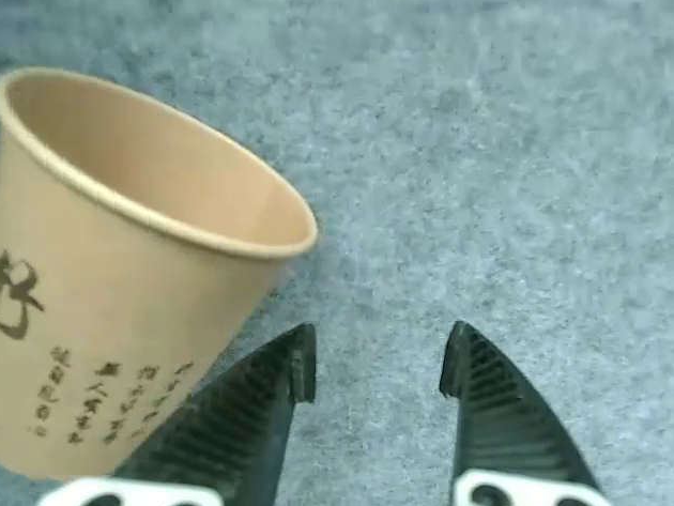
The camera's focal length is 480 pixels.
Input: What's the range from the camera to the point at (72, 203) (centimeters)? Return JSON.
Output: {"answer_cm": 8.4}
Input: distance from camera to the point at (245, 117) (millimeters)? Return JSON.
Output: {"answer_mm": 155}
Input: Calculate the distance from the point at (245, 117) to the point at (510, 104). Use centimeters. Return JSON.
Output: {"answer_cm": 8.5}
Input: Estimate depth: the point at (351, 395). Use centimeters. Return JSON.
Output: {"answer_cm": 18.0}
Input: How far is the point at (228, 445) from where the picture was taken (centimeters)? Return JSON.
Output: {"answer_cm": 8.8}
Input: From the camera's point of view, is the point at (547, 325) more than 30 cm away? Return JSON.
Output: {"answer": false}
